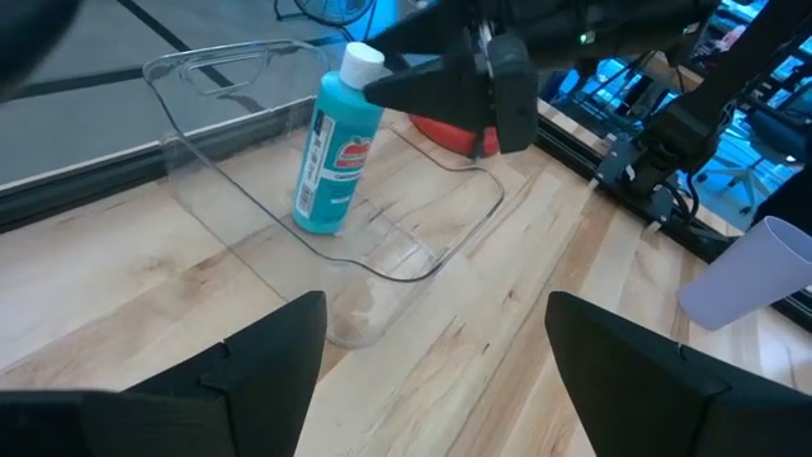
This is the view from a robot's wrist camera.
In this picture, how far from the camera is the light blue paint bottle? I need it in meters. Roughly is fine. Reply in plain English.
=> The distance from the camera to the light blue paint bottle is 0.31 meters.
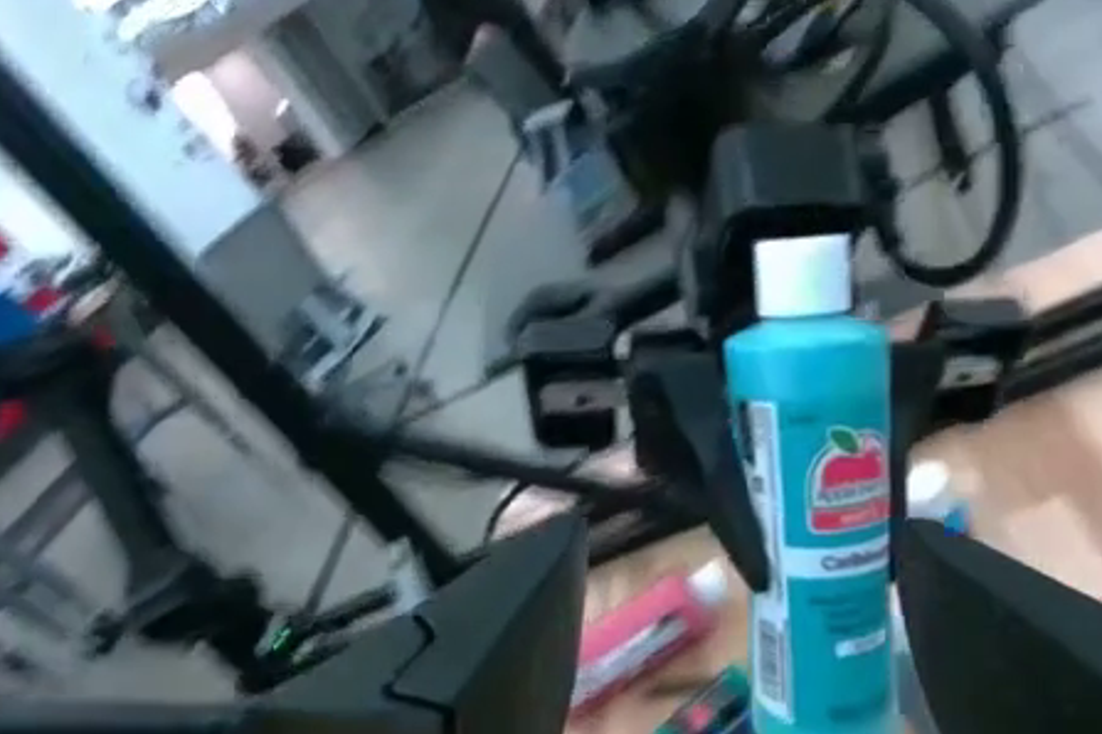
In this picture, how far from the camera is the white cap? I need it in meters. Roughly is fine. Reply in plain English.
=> The distance from the camera to the white cap is 0.23 meters.
